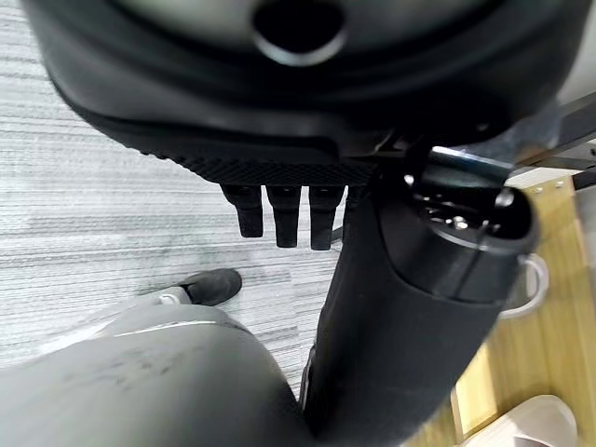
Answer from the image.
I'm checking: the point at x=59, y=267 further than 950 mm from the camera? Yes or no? No
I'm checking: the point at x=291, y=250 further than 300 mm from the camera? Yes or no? Yes
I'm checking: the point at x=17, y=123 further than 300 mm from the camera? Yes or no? Yes
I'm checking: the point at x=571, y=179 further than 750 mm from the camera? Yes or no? No
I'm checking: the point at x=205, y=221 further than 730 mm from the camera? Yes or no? No
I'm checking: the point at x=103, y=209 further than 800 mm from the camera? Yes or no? No
